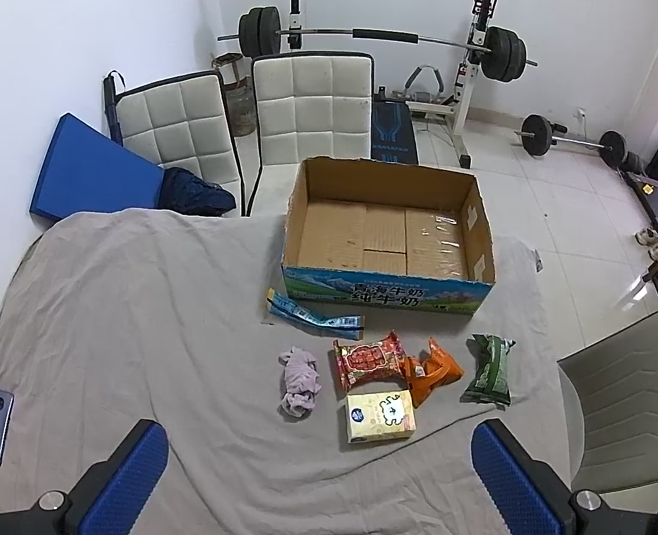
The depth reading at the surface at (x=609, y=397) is 0.687 metres.
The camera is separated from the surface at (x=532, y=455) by 0.468 metres.
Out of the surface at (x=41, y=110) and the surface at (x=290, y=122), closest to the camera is the surface at (x=41, y=110).
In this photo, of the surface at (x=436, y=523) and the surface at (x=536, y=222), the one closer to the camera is the surface at (x=436, y=523).
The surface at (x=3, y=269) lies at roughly 0.608 metres from the camera.
